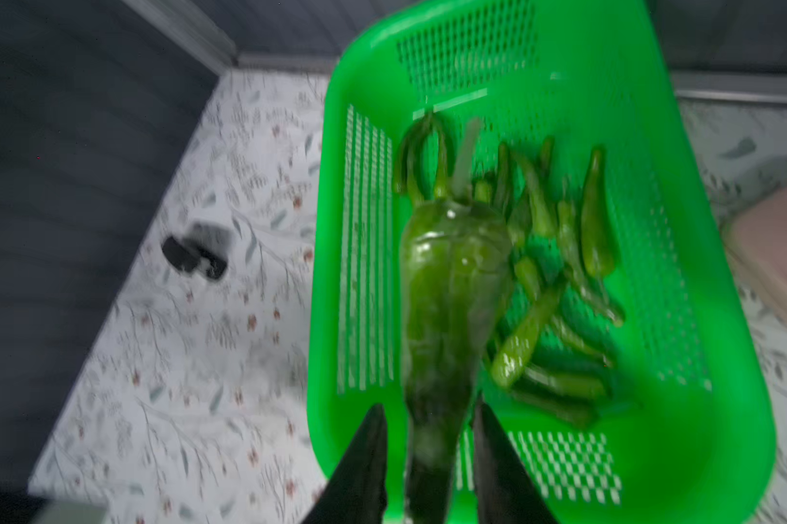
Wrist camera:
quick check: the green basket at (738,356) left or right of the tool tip right
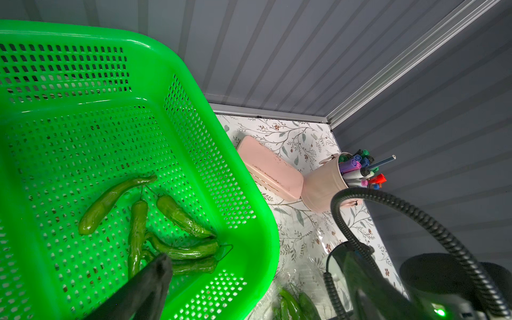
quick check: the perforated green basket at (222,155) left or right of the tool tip left
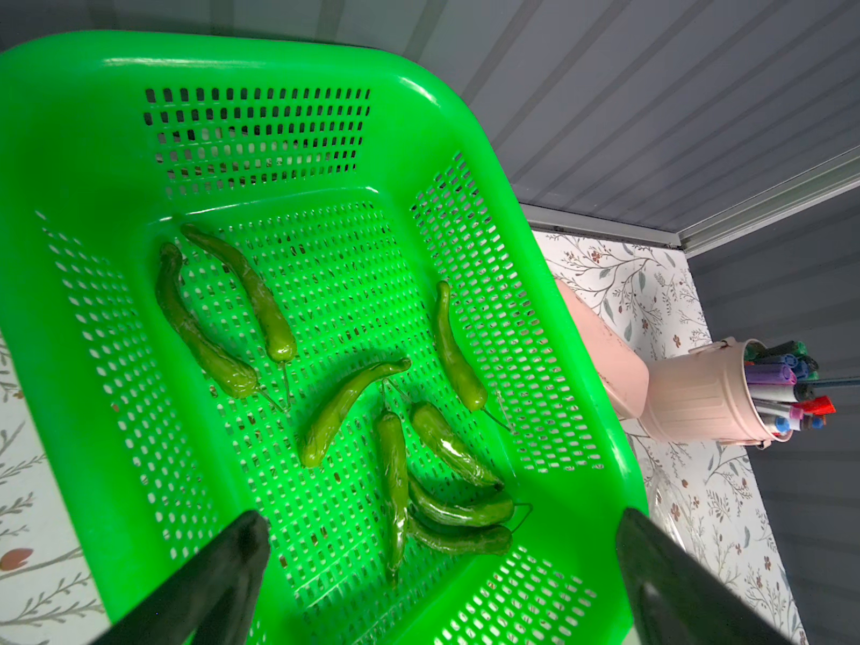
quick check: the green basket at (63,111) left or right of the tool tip left
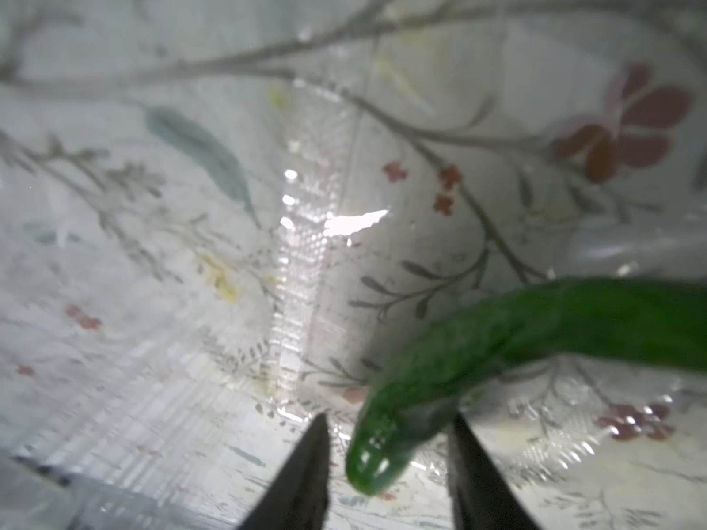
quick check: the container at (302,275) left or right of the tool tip left
